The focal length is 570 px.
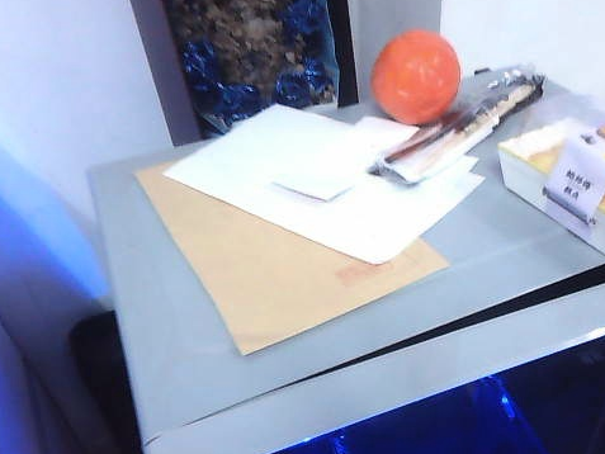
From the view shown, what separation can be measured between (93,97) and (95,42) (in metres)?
0.068

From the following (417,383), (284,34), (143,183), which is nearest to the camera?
(417,383)

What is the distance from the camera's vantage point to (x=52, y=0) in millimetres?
686

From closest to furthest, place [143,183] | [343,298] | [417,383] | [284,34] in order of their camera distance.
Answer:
[417,383]
[343,298]
[143,183]
[284,34]

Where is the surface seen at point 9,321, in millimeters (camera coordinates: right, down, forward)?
(-420, 137, 861)

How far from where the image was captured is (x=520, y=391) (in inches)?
12.83

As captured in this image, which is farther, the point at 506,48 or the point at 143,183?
the point at 506,48

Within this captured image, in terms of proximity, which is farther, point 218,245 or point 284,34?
point 284,34

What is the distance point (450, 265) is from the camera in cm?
36.4

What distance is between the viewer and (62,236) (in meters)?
0.833

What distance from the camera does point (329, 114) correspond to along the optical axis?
546mm

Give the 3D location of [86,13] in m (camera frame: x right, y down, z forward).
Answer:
(-0.249, -0.247, 0.707)

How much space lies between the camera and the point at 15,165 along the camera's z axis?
0.763m

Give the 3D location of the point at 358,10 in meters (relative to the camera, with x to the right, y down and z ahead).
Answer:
(0.082, -0.313, 0.851)

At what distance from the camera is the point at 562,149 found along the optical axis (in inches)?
15.53

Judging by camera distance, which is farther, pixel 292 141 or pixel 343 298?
pixel 292 141

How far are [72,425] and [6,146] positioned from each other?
0.494 meters

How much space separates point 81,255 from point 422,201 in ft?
1.972

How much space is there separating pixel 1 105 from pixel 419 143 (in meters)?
0.520

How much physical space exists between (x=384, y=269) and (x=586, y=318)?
0.401ft

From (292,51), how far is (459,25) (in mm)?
212

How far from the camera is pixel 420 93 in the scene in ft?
1.563

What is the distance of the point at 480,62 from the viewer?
2.498ft
